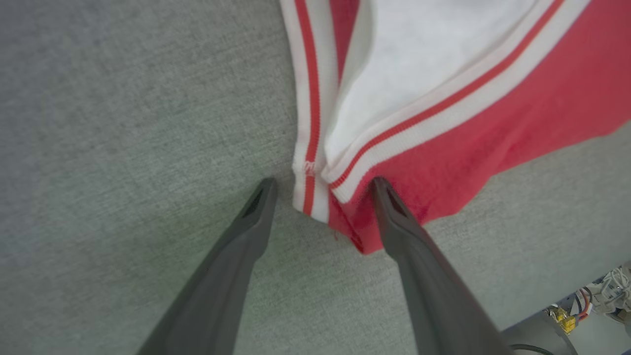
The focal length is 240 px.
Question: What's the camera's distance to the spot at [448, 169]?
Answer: 0.104 meters.

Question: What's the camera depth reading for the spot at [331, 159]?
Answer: 0.093 meters.

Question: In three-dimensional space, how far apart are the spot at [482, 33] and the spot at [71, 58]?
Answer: 0.146 meters.

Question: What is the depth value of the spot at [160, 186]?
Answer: 0.090 meters.

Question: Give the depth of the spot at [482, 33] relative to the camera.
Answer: 0.089 meters.

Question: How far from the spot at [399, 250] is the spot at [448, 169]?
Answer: 0.048 meters.

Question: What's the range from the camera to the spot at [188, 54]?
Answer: 0.079 meters.

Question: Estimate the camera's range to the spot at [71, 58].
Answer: 0.075 meters.

